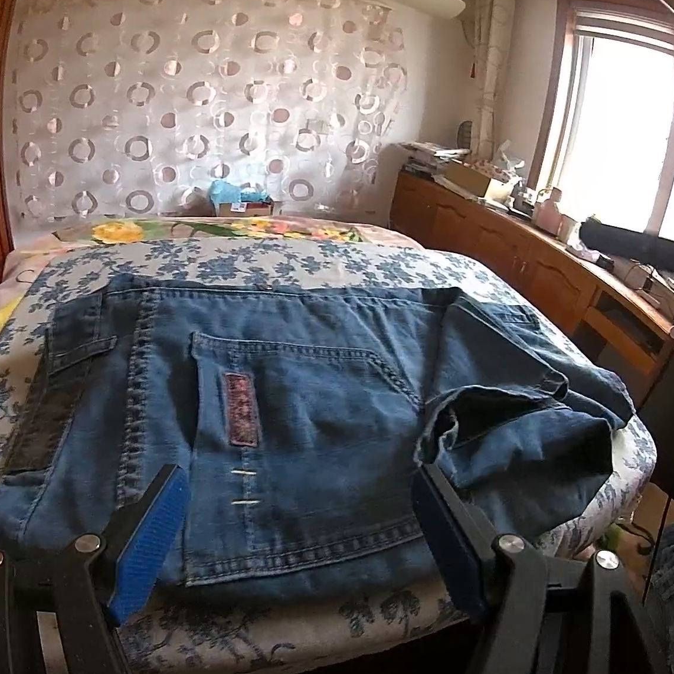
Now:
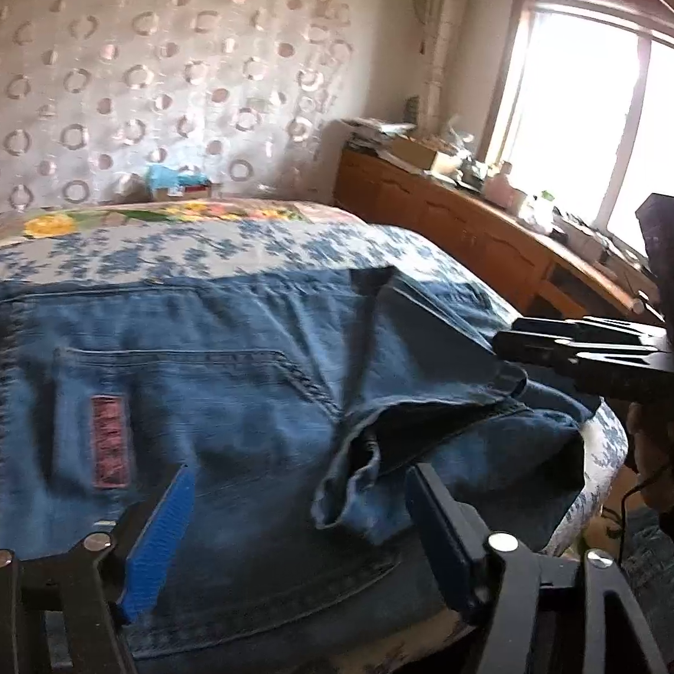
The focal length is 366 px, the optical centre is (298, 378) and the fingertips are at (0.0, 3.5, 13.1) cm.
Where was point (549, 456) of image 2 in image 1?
[584, 439]
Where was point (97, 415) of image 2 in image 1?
[230, 388]
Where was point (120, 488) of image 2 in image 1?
[251, 446]
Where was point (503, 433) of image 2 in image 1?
[547, 420]
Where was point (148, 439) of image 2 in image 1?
[274, 409]
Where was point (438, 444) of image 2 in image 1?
[499, 426]
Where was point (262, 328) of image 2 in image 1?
[357, 332]
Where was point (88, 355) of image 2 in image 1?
[218, 340]
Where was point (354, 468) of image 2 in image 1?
[441, 431]
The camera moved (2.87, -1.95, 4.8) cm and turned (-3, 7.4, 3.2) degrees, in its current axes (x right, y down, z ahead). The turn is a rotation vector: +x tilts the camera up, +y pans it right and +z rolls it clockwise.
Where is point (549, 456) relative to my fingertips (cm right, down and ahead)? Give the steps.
Match in image 1: (584, 439)
Lens distortion: large, but it mostly cancels out here
Corrected for the turn = (584, 439) rotated by (3, -7.4, -3.2) degrees = (515, 402)
Disparity in y = 402 − 456 = -54 px
Pixels from centre = 402 − 378 = 24 px
Depth = (focal length × move down − pixels from centre × move ahead) ÷ disparity = (366 × (-1.95) − 24 × 4.8) ÷ (-54) = (-713.7 − 115.2) ÷ (-54) = -828.9 ÷ (-54) = 15.3 cm
Right of the camera ≈ 13.0 cm
Down from the camera ≈ 4.0 cm
From the fingertips = (right, down, depth) − fingertips = (13.0, 4.0, 15.3) − (0.0, 3.5, 13.1) = (13.0, 0.5, 2.2) cm
Between the fingers? no
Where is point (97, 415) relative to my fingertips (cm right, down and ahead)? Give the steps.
Match in image 1: (230, 388)
Lens distortion: too large to triangulate
Estimated depth ≈ 15.1 cm
Right of the camera ≈ -9.3 cm
Down from the camera ≈ 1.7 cm
From the fingertips = (right, down, depth) − fingertips = (-9.3, 1.7, 15.1) − (0.0, 3.5, 13.1) = (-9.3, -1.8, 2.0) cm
Between the fingers? no
